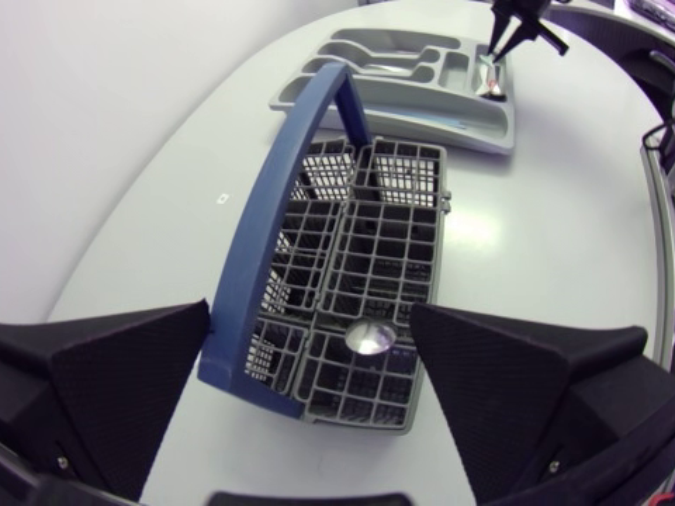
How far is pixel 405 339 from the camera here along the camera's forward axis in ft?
0.611

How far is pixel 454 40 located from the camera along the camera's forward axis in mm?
460

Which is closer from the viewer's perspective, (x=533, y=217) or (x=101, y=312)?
(x=533, y=217)

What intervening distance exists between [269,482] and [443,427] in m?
0.174

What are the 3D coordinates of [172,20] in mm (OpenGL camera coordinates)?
(-341, 490, -473)

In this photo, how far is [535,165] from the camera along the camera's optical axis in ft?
1.153

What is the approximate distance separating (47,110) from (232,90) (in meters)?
0.403

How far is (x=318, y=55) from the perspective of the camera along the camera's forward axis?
48.6cm

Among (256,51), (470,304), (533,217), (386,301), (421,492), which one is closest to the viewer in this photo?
(386,301)

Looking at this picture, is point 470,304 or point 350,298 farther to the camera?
point 470,304

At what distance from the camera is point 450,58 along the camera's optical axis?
1.460ft

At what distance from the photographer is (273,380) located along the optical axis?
0.190 meters

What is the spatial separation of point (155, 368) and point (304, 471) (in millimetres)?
257

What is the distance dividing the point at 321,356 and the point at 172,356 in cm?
12.1

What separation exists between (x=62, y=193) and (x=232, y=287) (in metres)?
0.555

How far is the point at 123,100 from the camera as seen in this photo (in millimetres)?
461

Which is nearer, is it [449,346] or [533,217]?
[449,346]

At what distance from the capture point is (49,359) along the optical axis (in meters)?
0.035

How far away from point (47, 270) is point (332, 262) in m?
0.575

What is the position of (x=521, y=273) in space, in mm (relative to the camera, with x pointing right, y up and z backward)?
(194, -24, -297)

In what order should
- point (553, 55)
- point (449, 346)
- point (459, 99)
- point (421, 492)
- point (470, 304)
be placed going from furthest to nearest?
point (553, 55) > point (459, 99) > point (470, 304) > point (421, 492) > point (449, 346)

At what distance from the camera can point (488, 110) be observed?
38.0 centimetres

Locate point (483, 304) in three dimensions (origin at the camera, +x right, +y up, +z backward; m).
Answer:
(0.146, -0.053, -0.294)
